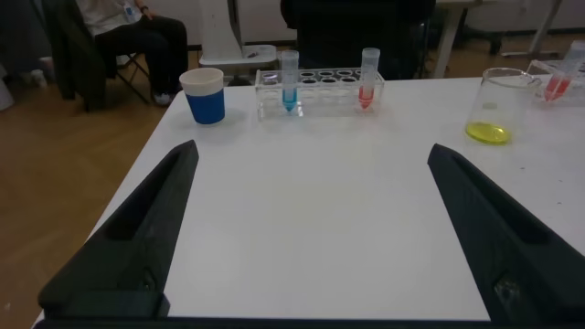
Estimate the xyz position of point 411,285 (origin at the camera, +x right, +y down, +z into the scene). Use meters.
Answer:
(0.127, 0.125, 0.299)

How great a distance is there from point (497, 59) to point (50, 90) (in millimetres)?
4102

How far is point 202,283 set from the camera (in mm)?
306

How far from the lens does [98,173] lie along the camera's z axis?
160.9 centimetres

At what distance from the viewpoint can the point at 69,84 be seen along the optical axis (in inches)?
80.82

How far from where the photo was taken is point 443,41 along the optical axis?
1801mm

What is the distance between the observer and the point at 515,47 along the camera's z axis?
3103mm

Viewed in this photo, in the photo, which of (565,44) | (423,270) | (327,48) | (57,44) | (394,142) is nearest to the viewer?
(423,270)

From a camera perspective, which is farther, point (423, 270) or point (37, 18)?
point (37, 18)

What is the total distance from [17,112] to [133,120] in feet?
3.166

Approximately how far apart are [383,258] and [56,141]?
87.85 inches

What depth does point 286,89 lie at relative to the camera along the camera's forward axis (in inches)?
21.17

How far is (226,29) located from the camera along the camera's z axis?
200.1cm

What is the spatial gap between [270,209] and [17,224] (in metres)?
1.551

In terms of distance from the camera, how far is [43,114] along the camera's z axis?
2161 mm

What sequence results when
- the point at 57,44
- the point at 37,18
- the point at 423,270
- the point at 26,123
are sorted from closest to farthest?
the point at 423,270
the point at 57,44
the point at 26,123
the point at 37,18

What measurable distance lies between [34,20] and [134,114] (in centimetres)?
135.9

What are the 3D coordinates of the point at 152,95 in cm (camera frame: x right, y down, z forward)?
(-104.5, -52.5, 227.3)

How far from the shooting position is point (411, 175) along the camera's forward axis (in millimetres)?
437

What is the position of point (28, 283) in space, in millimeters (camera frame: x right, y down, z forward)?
(-975, 454, 1103)

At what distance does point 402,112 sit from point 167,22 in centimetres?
198.3

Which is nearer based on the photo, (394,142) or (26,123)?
(394,142)

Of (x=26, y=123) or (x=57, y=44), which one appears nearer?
(x=57, y=44)
